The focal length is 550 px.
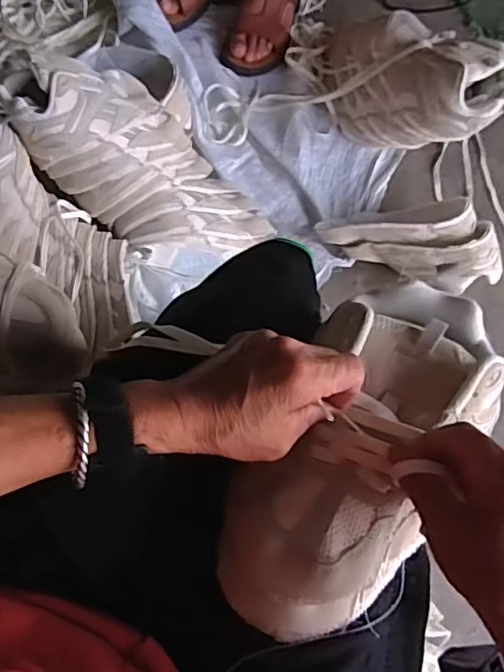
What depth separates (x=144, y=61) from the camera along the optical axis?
1.14 meters

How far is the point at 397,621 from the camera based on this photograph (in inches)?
16.74

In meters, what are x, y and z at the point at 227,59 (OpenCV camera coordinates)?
(-0.073, -0.562, 1.215)

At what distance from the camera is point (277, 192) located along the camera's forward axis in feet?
3.73

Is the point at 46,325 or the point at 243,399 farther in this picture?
the point at 46,325

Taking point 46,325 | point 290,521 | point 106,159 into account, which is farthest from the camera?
point 106,159

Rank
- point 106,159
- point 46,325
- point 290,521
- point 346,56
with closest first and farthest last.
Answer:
point 290,521 → point 46,325 → point 106,159 → point 346,56

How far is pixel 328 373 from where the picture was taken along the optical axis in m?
0.33

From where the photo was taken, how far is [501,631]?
0.989ft

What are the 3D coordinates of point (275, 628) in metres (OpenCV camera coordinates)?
(0.012, 0.202, 0.374)

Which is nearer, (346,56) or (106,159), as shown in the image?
(106,159)

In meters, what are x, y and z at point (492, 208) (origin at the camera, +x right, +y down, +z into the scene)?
(0.445, -0.237, 1.249)

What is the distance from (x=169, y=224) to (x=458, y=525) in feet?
2.36

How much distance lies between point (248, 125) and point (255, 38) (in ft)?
0.61

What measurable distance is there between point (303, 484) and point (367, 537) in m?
0.06

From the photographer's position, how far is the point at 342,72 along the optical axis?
1160mm

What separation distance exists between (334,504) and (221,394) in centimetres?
11.5

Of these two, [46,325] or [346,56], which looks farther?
[346,56]

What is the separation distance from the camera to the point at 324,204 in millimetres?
1154

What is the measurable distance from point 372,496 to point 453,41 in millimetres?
911

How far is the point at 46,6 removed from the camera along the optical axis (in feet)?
4.00

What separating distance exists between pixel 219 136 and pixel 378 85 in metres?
0.29

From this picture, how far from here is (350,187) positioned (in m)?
1.19
